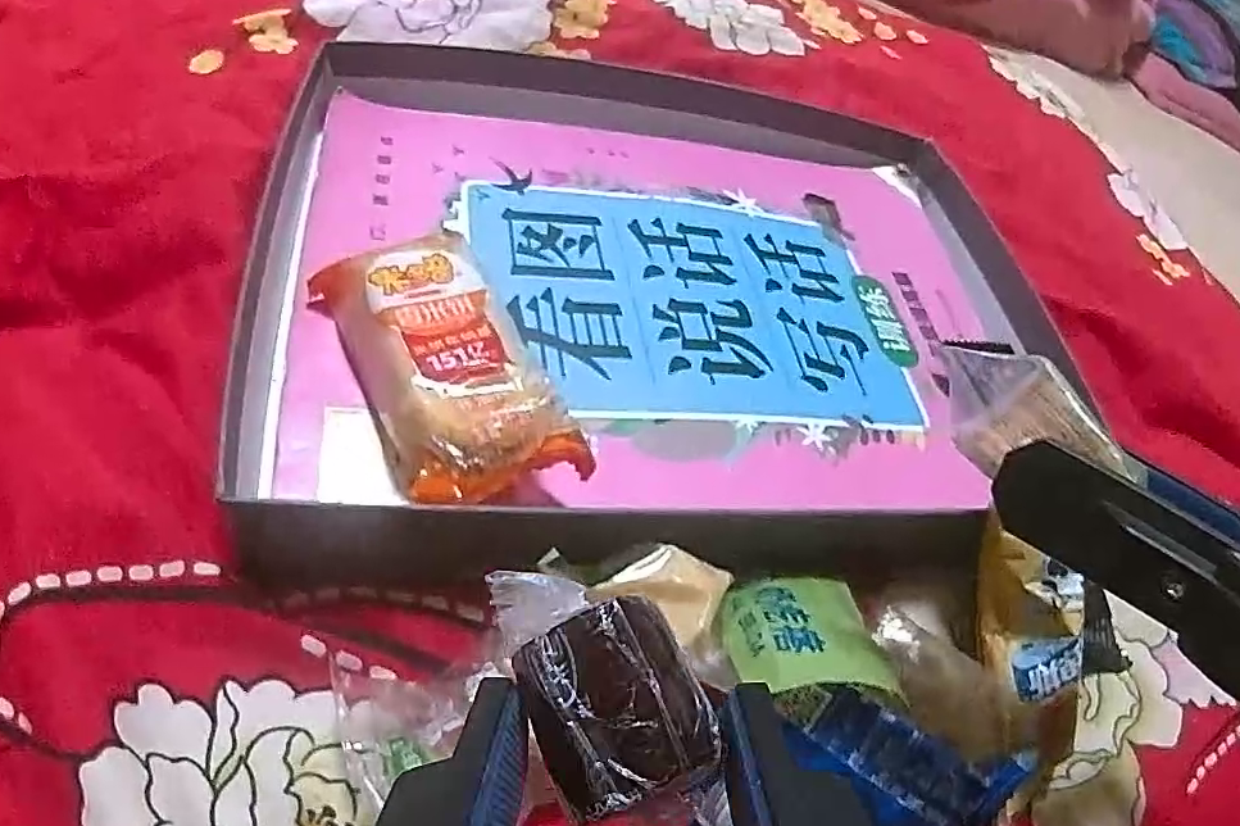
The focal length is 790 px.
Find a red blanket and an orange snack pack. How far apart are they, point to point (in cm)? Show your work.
Red blanket: at (3, 665), depth ~ 13.7 cm
Orange snack pack: at (452, 387), depth ~ 19.9 cm
Offset across the image ~ 11.9 cm
Depth offset = 19.9 - 13.7 = 6.2 cm
Distance = sqrt(offset across the image**2 + depth offset**2) = sqrt(11.9**2 + 6.2**2) = 13.4 cm
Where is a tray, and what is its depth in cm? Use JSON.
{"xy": [736, 277], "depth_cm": 29.6}
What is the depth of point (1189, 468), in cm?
34.4
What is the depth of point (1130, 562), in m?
0.12
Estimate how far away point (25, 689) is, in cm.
13.4
